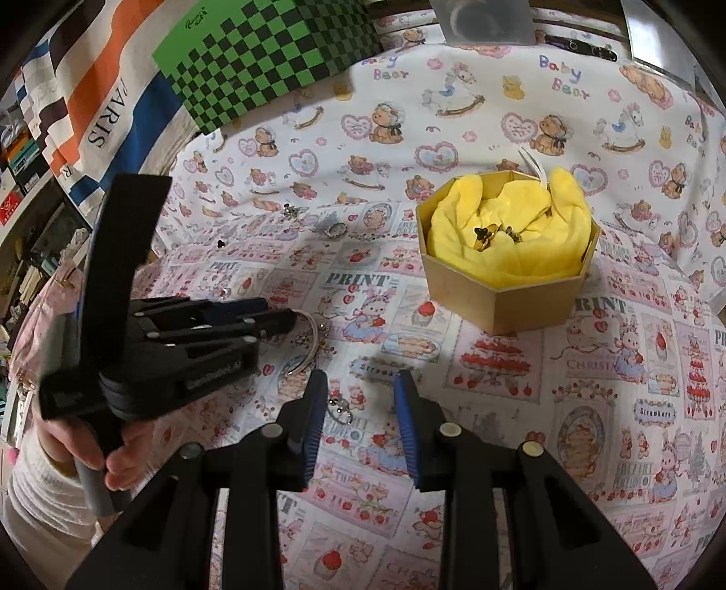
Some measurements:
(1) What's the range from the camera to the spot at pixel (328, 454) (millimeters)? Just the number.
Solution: 138
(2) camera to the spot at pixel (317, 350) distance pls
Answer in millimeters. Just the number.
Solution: 186
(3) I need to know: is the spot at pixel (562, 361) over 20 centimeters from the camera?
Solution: no
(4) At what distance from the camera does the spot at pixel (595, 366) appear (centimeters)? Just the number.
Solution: 11.0
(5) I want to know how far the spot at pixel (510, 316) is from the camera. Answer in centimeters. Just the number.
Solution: 13.6
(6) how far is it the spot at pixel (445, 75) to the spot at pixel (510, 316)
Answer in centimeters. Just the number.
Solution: 17.0
